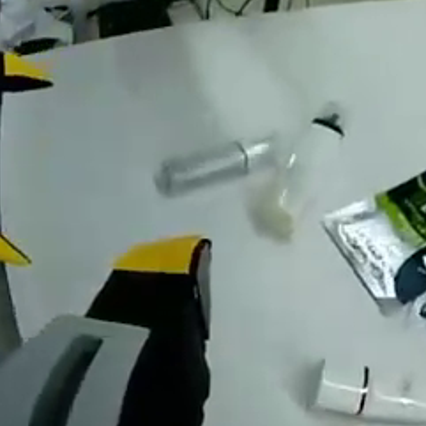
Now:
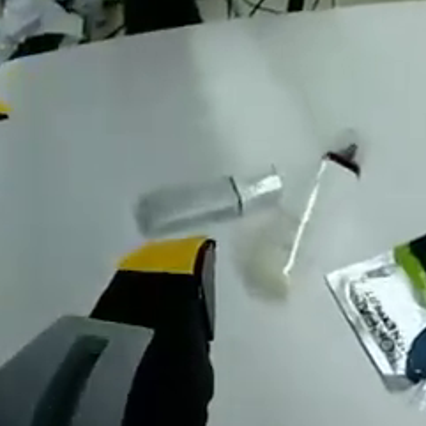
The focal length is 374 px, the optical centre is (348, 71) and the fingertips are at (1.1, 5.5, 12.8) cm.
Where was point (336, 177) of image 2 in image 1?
[324, 138]
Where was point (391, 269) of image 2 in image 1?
[374, 212]
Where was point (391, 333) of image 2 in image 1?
[379, 263]
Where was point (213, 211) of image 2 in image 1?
[223, 169]
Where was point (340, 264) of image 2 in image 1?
[332, 208]
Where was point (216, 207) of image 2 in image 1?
[226, 165]
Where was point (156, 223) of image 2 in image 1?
[175, 179]
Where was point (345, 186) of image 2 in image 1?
[332, 145]
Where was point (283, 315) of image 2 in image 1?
[288, 251]
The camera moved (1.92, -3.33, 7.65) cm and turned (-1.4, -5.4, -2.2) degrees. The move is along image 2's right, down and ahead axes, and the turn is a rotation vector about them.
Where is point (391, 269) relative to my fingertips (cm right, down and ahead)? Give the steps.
In image 1: (374, 212)
Lens distortion: too large to triangulate
Depth by eye ≈ 28.9 cm
Right of the camera ≈ 3.7 cm
Down from the camera ≈ 17.1 cm
Offset = (right, down, depth) − fingertips = (3.7, 17.1, 28.9) − (1.1, 5.5, 12.8) = (2.6, 11.6, 16.1) cm
Between the fingers? no
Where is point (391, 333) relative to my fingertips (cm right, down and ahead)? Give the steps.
In image 1: (379, 263)
Lens distortion: too large to triangulate
Depth by eye ≈ 24.2 cm
Right of the camera ≈ 3.4 cm
Down from the camera ≈ 20.8 cm
Offset = (right, down, depth) − fingertips = (3.4, 20.8, 24.2) − (1.1, 5.5, 12.8) = (2.3, 15.3, 11.4) cm
Between the fingers? no
